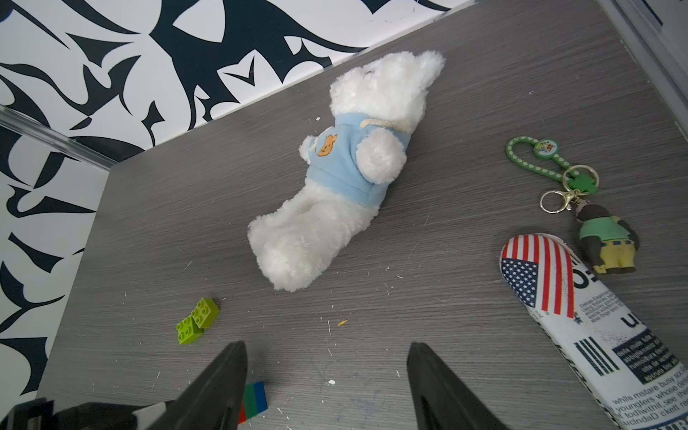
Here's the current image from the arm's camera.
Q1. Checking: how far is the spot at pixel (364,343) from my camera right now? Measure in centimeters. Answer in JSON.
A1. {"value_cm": 29.3}

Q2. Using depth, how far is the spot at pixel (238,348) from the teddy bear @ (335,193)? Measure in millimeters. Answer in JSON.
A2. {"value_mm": 205}

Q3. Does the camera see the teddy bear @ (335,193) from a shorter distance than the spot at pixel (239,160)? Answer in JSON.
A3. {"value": true}

